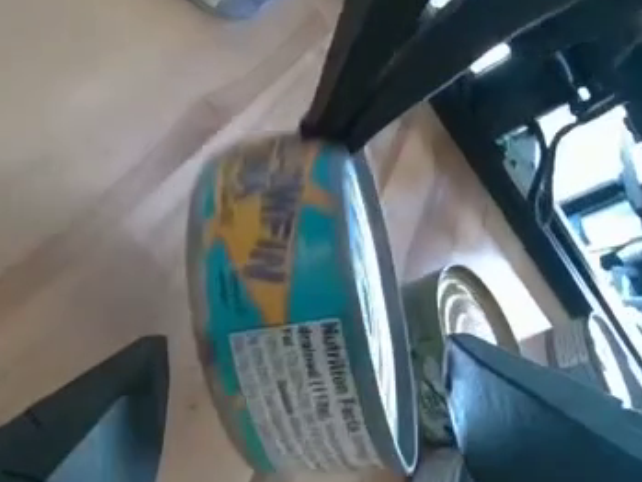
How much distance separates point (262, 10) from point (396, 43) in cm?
22.8

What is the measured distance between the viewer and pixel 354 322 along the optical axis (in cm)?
10.7

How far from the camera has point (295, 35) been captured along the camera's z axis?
0.35 metres

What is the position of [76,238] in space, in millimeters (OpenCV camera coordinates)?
(-73, -1, 171)

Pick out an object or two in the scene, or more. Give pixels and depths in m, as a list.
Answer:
- tin (293, 332): 0.108 m

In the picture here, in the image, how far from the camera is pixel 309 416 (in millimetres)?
111

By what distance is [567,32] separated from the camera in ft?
0.51

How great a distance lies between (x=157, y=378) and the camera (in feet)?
0.30

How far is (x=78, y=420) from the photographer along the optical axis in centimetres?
6.9

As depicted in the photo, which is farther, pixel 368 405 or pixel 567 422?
pixel 368 405

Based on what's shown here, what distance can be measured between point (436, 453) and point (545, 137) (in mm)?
317

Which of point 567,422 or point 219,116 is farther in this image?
point 219,116

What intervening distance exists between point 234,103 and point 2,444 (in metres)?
0.22

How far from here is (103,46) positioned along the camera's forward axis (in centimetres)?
21.4

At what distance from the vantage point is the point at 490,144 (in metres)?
0.49

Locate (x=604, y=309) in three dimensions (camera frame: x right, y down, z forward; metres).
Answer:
(0.269, 0.067, 0.602)

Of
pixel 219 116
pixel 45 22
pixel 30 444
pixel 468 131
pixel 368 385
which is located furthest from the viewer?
pixel 468 131

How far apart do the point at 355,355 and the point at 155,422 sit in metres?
0.04
